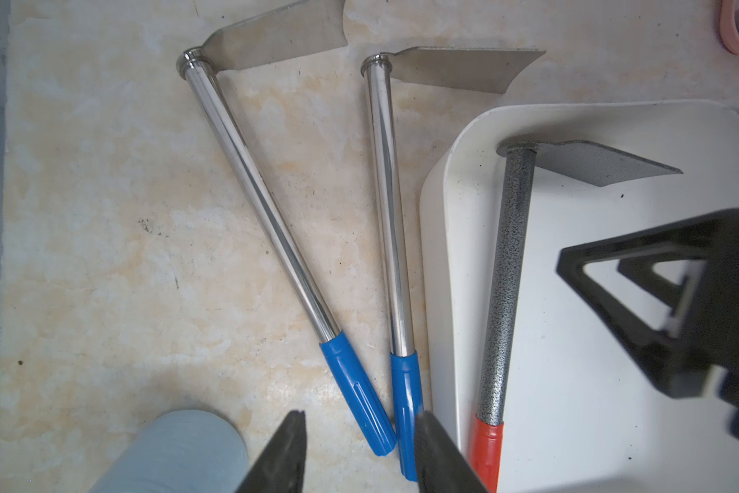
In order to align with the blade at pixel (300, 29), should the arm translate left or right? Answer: I'd say left.
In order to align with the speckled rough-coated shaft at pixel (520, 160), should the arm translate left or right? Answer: I'd say right.
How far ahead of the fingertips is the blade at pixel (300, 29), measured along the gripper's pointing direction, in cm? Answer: Around 20.8 cm to go.
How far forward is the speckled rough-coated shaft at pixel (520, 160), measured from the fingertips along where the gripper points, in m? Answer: Estimated 0.168 m.
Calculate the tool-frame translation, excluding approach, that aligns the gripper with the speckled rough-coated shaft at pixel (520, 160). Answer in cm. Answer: It's 13.8 cm right and 5.1 cm up in the gripper's frame.
